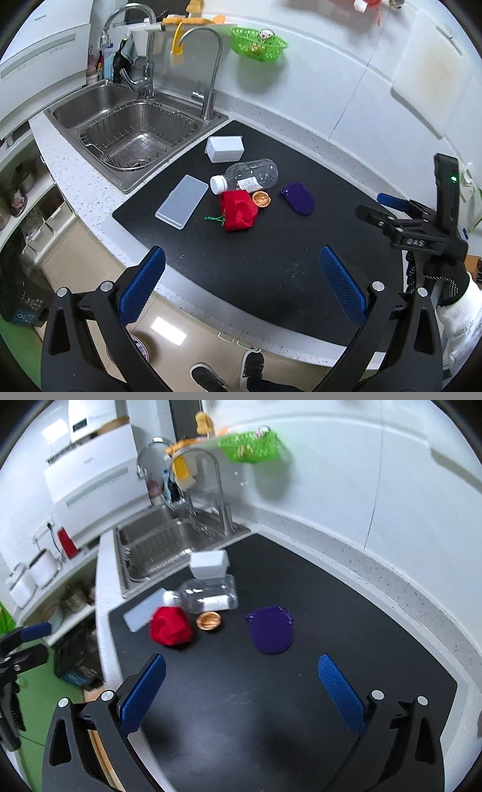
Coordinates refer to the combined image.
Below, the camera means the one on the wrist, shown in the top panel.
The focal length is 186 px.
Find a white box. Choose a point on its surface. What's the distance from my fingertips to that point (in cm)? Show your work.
Where the fingertips would meet: at (240, 243), depth ≈ 13.1 cm
White box: at (224, 148), depth ≈ 37.1 cm
Forward = object depth - fingertip depth = 37.1 - 13.1 = 24.0 cm
Right of the fingertips ≈ -3.3 cm
Down from the fingertips ≈ -13.0 cm
Total distance = √(forward² + right² + down²) = √(24.0² + (-3.3)² + (-13.0)²) = 27.5 cm
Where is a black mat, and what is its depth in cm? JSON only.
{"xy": [256, 265], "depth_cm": 27.0}
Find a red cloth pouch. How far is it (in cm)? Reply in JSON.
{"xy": [238, 213], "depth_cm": 27.6}
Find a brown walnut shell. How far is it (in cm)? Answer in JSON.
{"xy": [261, 199], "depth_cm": 34.8}
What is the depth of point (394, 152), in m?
0.414
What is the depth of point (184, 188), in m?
0.316
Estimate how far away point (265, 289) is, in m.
0.248
